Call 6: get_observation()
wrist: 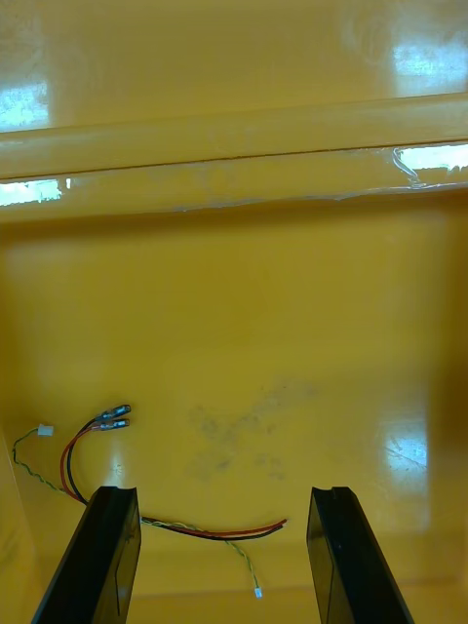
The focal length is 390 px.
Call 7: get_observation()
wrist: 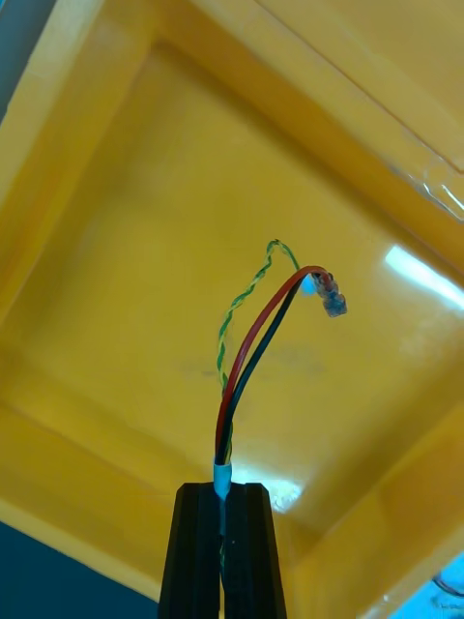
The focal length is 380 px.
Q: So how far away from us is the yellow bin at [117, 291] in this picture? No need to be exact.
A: 0.25 meters
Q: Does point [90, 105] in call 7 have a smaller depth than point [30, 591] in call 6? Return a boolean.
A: true
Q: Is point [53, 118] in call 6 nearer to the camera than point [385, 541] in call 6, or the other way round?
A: point [53, 118] in call 6
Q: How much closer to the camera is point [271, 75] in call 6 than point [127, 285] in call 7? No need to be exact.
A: 0.07 meters
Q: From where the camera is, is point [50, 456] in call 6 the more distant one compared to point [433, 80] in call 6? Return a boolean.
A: true
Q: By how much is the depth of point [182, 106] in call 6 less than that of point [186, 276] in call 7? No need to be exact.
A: 0.06 meters
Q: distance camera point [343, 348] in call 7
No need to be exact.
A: 0.26 meters
